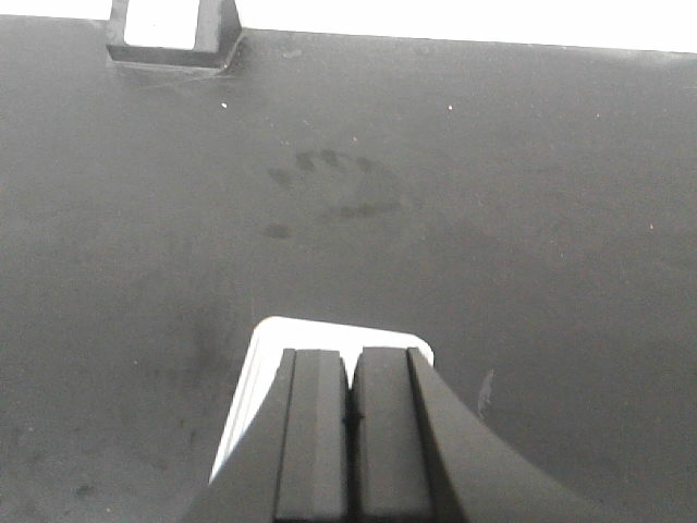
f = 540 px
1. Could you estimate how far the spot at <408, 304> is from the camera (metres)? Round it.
It's about 0.46 metres away.
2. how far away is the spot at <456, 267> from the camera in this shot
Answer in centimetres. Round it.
Around 49 centimetres.
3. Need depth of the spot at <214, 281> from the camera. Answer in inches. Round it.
It's 19 inches away.
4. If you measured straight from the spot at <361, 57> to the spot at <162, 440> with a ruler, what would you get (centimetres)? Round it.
Somewhere around 50 centimetres.
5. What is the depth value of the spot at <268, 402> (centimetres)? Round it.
Looks like 9 centimetres.
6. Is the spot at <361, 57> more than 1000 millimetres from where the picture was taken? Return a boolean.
False
